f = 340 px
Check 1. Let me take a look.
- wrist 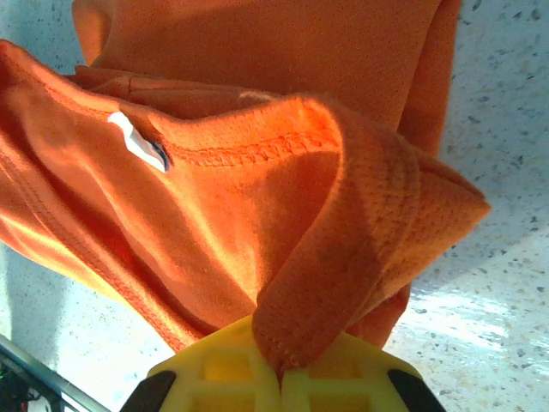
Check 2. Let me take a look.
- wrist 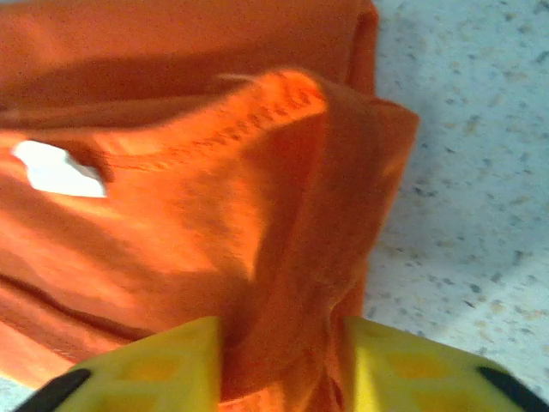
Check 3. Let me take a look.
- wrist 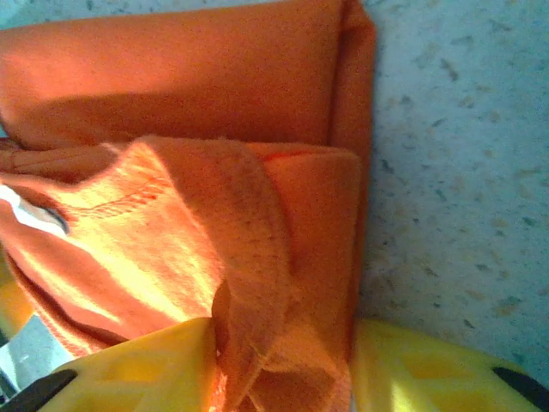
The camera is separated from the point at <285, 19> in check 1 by 14 centimetres.
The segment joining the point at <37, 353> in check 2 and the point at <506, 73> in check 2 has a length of 19 centimetres.
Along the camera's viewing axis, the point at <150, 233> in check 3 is 9 centimetres out.
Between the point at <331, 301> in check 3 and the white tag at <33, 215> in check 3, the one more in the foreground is the point at <331, 301> in check 3.
